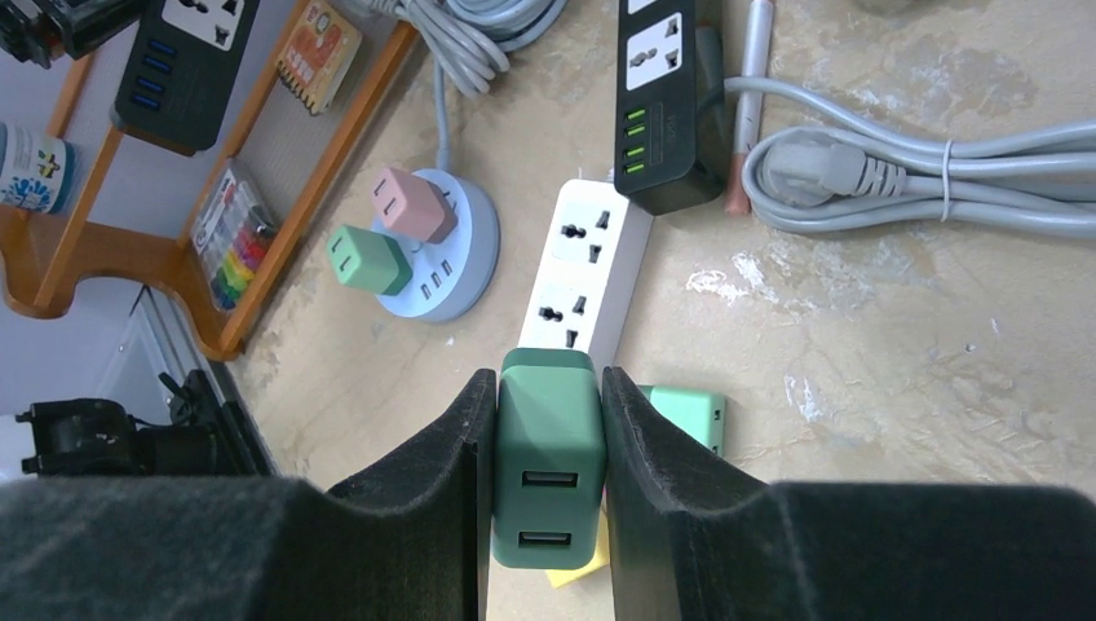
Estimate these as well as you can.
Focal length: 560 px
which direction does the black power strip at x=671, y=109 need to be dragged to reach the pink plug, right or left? left
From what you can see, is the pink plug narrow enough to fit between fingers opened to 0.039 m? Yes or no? no
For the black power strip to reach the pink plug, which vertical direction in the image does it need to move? down
